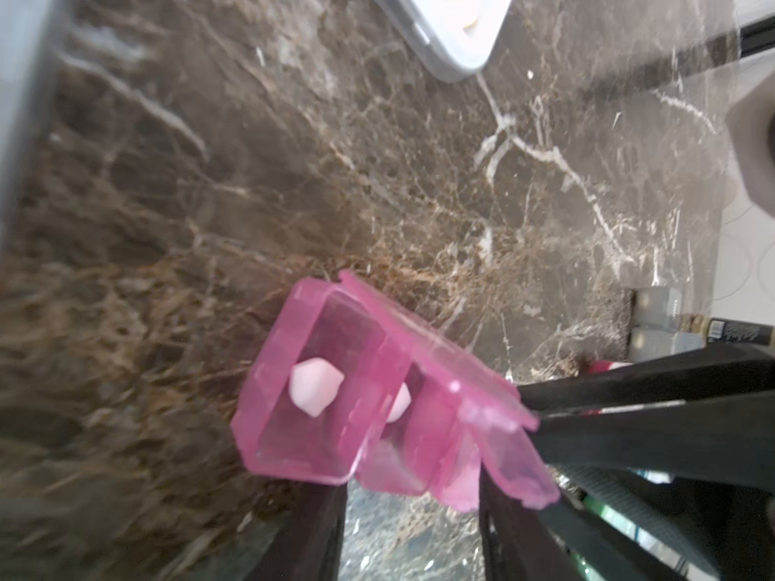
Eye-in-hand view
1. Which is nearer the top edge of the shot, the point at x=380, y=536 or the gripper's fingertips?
the gripper's fingertips
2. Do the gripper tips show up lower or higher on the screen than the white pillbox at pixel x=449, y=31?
lower
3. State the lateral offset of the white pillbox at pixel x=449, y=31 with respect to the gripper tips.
right: 1.1 cm
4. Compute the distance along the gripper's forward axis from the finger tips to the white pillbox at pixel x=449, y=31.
about 5.4 cm
